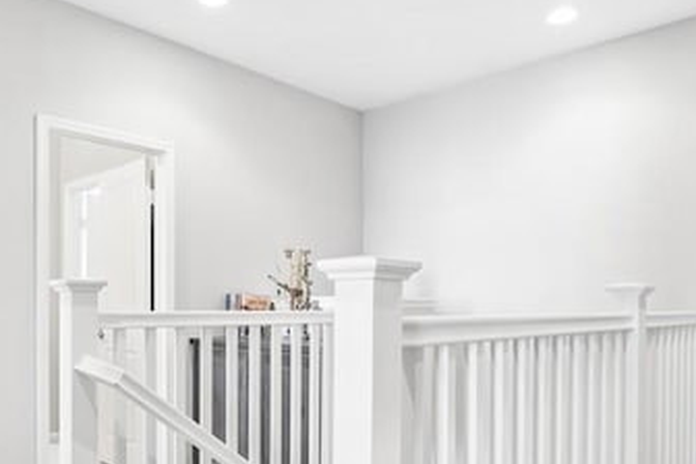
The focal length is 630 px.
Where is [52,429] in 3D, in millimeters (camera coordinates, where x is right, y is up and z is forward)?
(-2262, -1509, 4500)

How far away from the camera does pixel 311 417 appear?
2663 millimetres

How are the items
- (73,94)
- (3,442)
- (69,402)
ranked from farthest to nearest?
(73,94)
(3,442)
(69,402)

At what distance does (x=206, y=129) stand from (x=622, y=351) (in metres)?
2.68

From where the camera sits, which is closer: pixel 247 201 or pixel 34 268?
pixel 34 268

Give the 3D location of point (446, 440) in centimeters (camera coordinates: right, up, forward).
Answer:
(20, -43, 126)

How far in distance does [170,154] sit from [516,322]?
106 inches

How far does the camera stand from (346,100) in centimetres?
488

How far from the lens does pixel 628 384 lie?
7.20ft

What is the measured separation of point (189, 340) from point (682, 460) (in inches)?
98.7

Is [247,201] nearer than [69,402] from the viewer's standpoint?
No

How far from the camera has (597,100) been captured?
4011mm

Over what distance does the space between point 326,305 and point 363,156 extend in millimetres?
2660

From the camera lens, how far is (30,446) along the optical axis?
2.84 metres

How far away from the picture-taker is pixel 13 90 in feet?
9.82

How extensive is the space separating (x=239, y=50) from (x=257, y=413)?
2.30 m

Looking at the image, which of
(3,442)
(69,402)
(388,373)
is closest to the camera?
(388,373)

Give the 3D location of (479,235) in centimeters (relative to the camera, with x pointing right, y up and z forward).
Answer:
(88, -4, 443)

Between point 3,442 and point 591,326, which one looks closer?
point 591,326

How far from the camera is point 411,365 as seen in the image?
1176mm

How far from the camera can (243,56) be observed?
13.2 feet

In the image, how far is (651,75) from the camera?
3.84m

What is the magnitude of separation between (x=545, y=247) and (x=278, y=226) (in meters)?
1.73
